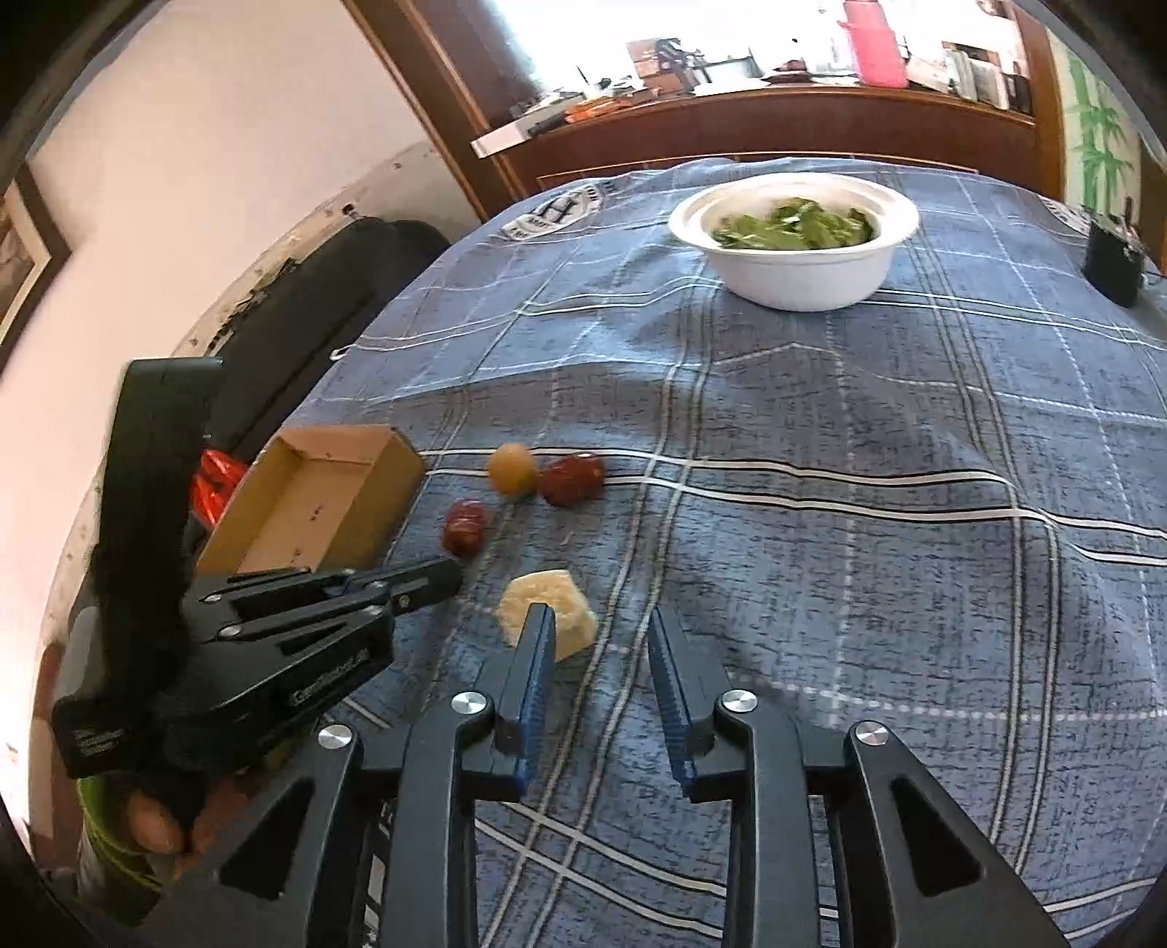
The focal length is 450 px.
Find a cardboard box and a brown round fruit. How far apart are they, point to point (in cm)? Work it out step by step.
Cardboard box: pixel (326, 495), depth ≈ 29.6 cm
Brown round fruit: pixel (569, 482), depth ≈ 19.5 cm
Gap across the image ≈ 19.2 cm
Depth gap = 29.6 − 19.5 = 10.1 cm
Distance = √(gap across the image² + depth gap²) = √(19.2² + 10.1²) = 21.7 cm
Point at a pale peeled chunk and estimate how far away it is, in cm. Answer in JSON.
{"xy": [553, 587], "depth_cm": 15.4}
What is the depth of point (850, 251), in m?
0.16
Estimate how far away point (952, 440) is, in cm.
13.8
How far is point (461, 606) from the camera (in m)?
0.19
